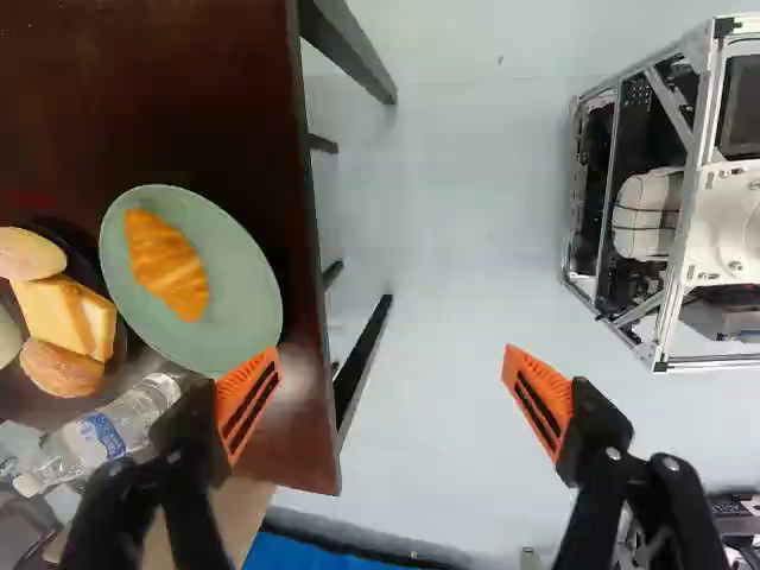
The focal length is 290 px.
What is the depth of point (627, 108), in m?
0.57
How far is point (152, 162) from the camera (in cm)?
31.3
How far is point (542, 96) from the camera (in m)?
0.80
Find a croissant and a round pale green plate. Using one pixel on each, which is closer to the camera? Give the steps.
Croissant: pixel (164, 264), depth ≈ 31.3 cm
Round pale green plate: pixel (241, 320), depth ≈ 36.8 cm
Compare the depths: 31.3 < 36.8
Closer to the camera: croissant
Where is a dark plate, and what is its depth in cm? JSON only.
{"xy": [80, 249], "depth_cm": 37.4}
